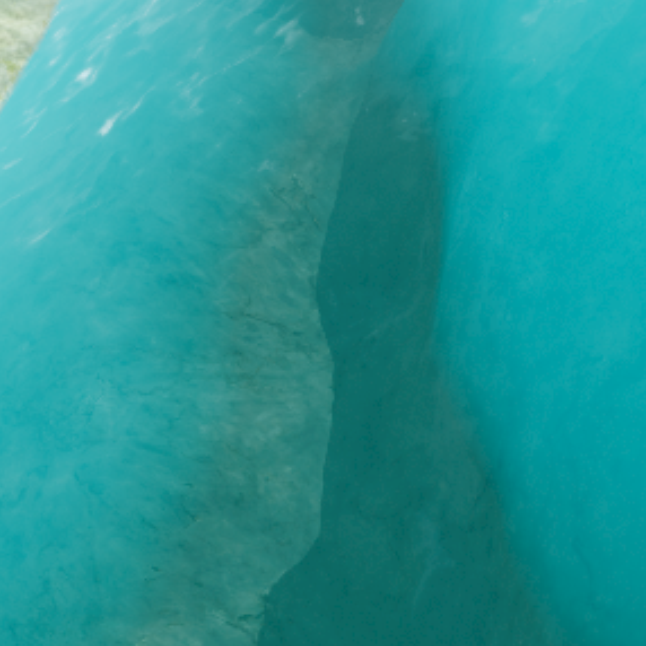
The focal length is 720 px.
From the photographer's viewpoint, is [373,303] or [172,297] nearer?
[172,297]

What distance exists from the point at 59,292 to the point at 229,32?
32.6ft

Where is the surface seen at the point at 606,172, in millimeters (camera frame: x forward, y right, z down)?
(9547, 3663, -1859)

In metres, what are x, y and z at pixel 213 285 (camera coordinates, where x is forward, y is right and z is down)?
(17.37, -2.52, -0.74)

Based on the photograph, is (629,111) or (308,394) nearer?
(629,111)

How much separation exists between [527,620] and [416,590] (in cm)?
401

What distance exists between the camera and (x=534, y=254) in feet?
33.3

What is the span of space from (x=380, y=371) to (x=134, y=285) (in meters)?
5.71

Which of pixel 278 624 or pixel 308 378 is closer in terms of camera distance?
pixel 278 624

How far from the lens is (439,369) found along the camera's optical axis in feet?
43.1

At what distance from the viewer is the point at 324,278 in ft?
62.7

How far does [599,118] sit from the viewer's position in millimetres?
10004

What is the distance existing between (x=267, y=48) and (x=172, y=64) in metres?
3.18

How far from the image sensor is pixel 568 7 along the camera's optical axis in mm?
11485

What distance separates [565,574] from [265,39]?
18.3 meters

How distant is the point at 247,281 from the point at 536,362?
9847 millimetres

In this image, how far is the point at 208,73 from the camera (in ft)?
66.9

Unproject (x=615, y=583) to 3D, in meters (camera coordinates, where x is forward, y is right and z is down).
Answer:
(8.13, 3.52, 3.13)

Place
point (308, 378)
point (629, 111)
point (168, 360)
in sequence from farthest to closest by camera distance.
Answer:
point (308, 378) > point (168, 360) > point (629, 111)

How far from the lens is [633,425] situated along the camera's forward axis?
8108 millimetres

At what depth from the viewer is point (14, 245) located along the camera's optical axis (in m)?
16.8

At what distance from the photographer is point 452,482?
12718 millimetres

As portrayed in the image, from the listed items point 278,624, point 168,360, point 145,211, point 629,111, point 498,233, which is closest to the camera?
point 629,111
